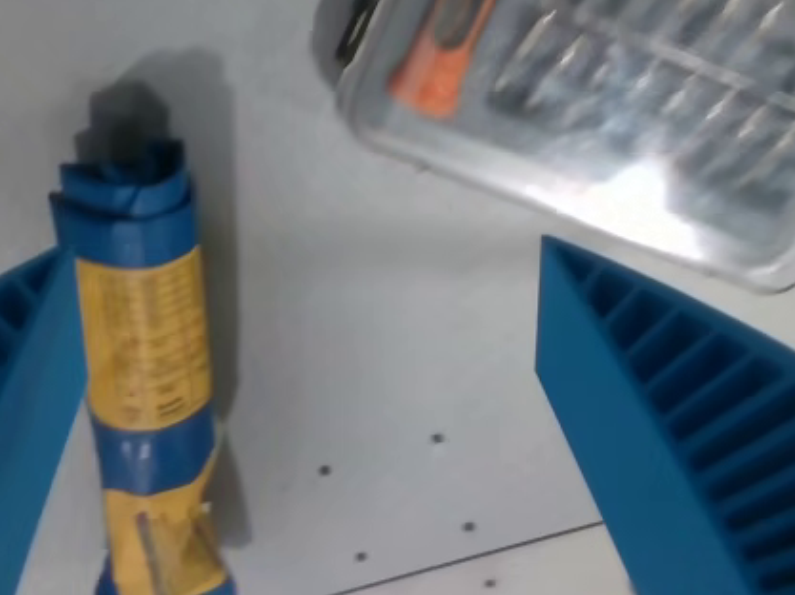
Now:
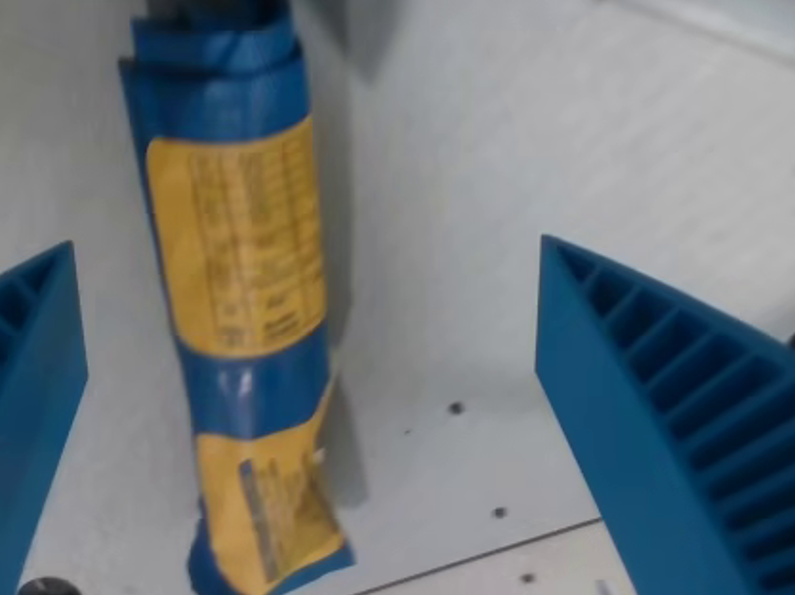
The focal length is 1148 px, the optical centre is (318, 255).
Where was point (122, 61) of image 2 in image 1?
[52, 195]
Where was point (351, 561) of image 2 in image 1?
[233, 593]
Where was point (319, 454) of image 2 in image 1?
[205, 506]
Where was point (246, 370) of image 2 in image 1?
[145, 441]
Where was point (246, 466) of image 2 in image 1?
[142, 516]
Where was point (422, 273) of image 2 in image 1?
[295, 362]
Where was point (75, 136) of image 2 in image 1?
[14, 245]
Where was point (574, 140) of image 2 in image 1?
[417, 263]
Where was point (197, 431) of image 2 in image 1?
[104, 487]
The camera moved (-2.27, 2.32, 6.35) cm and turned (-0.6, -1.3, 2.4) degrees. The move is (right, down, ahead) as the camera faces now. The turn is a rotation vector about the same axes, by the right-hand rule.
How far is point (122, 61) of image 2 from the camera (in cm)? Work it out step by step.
Match in image 1: (52, 195)
Lens distortion: small
Without the rotation = (52, 195) rotated by (0.6, 1.3, -2.4) degrees = (77, 194)
Shift in y = 194 - 61 = 133 px
Pixels from centre = 194 - 255 = -61 px
Depth = (focal length * move down - pixels from centre * move ahead) / shift = (1148 * 2.32 - (-61) * 6.35) / 133 = (2663.36 - (-387.35)) / 133 = 3050.71 / 133 = 22.9 cm
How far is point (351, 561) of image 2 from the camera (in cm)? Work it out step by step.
Match in image 1: (233, 593)
Lens distortion: small
Without the rotation = (233, 593) rotated by (0.6, 1.3, -2.4) degrees = (273, 582)
Shift in x = 273 - 351 = -78 px
Pixels from centre = 273 - 318 = -45 px
Depth = (focal length * move right - pixels from centre * move ahead) / shift = (1148 * (-2.27) - (-45) * 6.35) / (-78) = (-2605.96 - (-285.75)) / (-78) = -2320.21 / (-78) = 29.7 cm
